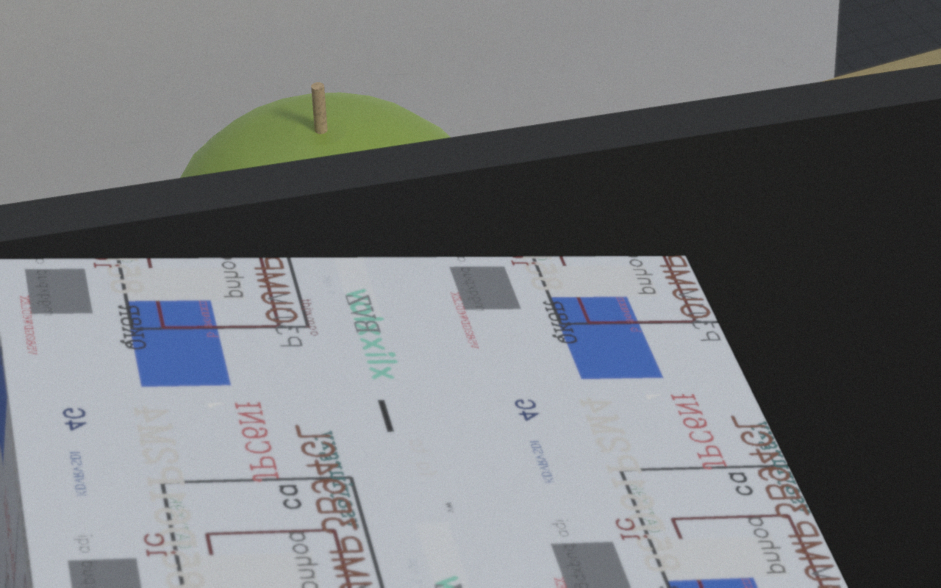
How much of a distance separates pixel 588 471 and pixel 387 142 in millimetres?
200

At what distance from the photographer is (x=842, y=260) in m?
0.423

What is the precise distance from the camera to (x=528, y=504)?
30.6cm

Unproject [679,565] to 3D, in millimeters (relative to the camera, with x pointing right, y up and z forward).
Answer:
(24, -31, 301)

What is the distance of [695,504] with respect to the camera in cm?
31.1

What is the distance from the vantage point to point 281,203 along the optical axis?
1.287ft

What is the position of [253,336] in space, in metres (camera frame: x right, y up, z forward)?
(-0.027, -0.005, 0.325)

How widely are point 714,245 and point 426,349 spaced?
9.9 centimetres

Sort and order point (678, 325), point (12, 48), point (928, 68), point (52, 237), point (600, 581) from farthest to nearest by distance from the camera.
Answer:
1. point (12, 48)
2. point (928, 68)
3. point (52, 237)
4. point (678, 325)
5. point (600, 581)

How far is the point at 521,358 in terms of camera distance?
329mm

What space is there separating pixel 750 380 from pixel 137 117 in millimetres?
253

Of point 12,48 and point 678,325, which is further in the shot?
point 12,48

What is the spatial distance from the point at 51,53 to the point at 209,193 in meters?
0.243

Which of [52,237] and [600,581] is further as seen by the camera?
[52,237]

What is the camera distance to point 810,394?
1.441ft

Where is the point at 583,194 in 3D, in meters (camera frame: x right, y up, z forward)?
(0.017, 0.015, 0.403)

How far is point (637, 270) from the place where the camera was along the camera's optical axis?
350 millimetres

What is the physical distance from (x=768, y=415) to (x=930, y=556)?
51 mm

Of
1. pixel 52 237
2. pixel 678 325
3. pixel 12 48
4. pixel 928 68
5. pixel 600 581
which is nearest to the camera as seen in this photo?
pixel 600 581

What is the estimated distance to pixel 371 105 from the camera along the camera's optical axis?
51.5cm

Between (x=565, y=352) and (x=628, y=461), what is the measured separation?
2.2 centimetres

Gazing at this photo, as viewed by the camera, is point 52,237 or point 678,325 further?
point 52,237

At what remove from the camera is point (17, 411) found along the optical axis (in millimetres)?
306
